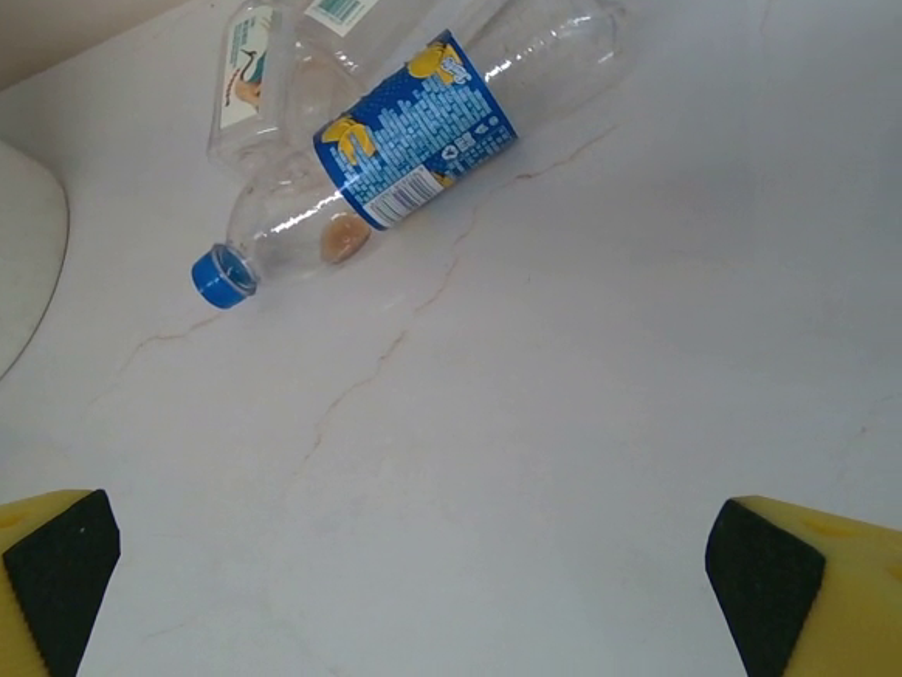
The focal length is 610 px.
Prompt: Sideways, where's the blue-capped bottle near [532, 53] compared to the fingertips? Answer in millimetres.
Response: 51 right

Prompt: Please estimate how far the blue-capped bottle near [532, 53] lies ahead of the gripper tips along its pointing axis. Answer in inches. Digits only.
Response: 8.3

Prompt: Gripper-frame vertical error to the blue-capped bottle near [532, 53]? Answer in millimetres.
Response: 52 up

